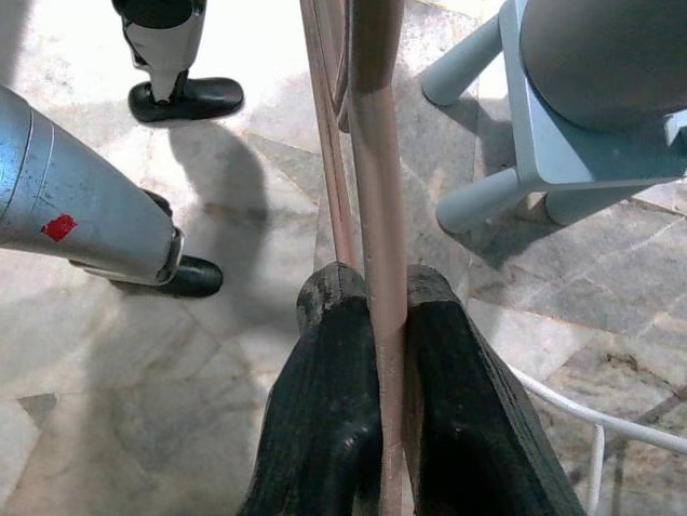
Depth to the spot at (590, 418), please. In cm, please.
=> 76.2 cm.
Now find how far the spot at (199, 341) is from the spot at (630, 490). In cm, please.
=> 94.8 cm.
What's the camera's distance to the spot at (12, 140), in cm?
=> 22.7 cm.
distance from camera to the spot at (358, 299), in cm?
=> 7.3 cm.
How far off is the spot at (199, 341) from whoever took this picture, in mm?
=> 756 mm.
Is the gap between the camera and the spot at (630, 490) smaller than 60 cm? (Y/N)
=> N.
